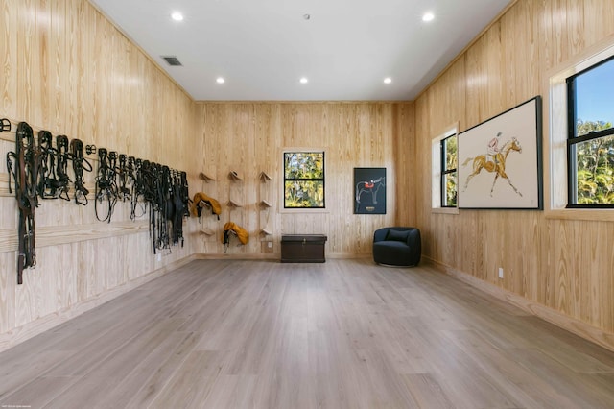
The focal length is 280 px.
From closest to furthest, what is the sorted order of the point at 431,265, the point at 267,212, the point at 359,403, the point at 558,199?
1. the point at 359,403
2. the point at 558,199
3. the point at 431,265
4. the point at 267,212

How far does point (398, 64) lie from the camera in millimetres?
4660

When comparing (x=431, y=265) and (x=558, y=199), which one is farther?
(x=431, y=265)

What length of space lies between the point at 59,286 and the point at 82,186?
104cm

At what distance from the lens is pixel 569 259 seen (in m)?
2.55

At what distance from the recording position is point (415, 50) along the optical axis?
13.9 feet

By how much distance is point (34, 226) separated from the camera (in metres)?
2.45

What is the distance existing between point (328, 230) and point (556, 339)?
4.34m

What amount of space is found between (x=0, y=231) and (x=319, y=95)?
211 inches

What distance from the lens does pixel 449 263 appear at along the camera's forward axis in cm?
473

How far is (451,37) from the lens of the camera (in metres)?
3.91

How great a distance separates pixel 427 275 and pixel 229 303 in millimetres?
3258

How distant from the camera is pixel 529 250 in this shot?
9.87ft

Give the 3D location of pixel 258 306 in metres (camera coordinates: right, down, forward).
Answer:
(-0.56, 1.18, 3.19)

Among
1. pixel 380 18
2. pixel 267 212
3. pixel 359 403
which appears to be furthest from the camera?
pixel 267 212

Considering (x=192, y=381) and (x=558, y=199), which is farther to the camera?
(x=558, y=199)

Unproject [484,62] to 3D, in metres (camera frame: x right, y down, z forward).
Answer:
(2.44, -1.94, 3.77)

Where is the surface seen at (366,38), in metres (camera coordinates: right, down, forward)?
(0.84, -2.36, 3.92)

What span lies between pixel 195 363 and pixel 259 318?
0.90 metres

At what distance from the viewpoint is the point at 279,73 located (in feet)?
16.3

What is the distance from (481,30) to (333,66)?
84.5 inches

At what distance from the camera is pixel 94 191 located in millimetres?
3262
